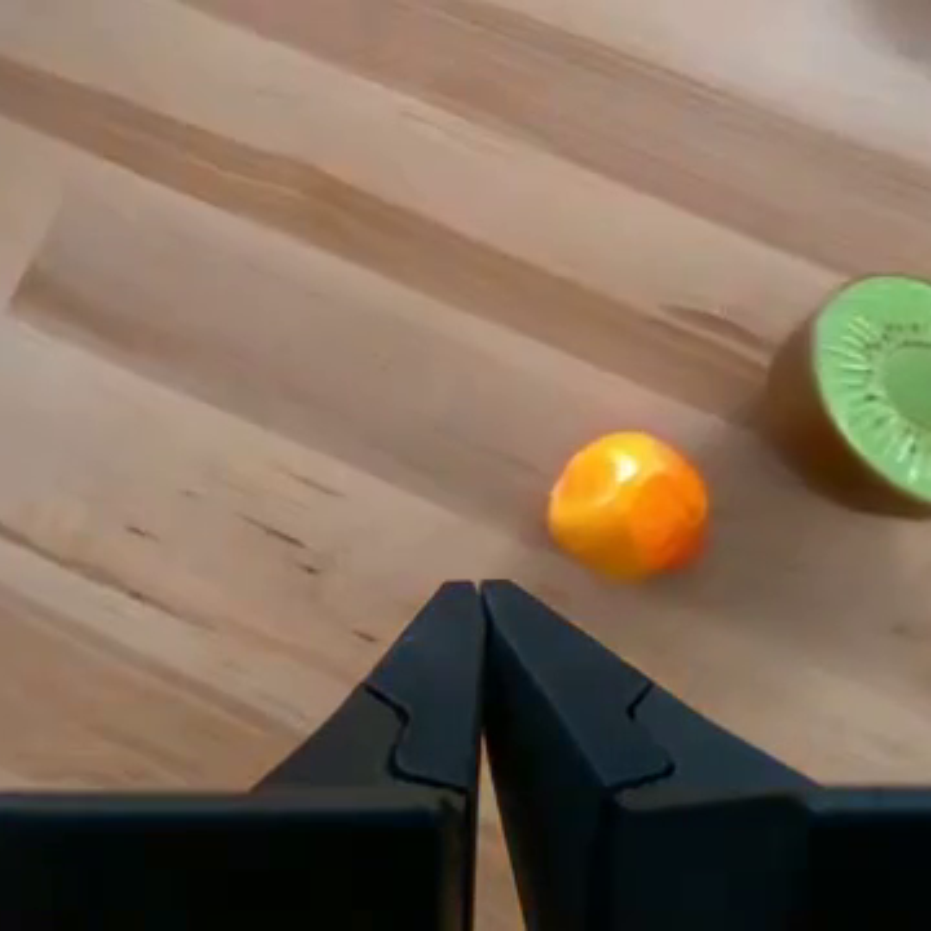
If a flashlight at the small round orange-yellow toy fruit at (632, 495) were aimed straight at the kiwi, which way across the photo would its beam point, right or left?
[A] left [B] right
B
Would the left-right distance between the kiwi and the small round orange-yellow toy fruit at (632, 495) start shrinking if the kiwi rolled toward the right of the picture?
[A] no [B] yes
A
